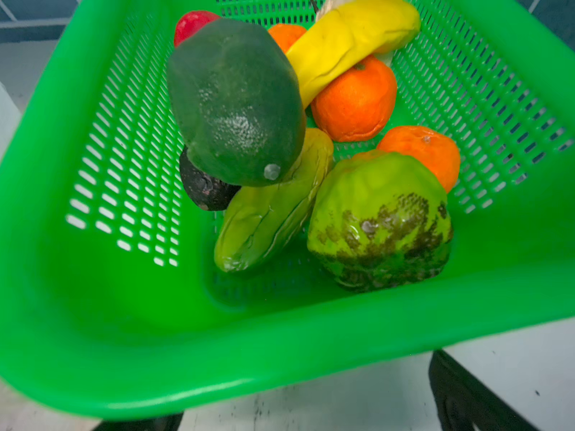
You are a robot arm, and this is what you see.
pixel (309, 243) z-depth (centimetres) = 12.4
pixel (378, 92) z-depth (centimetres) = 17.1
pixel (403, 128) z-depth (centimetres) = 15.8
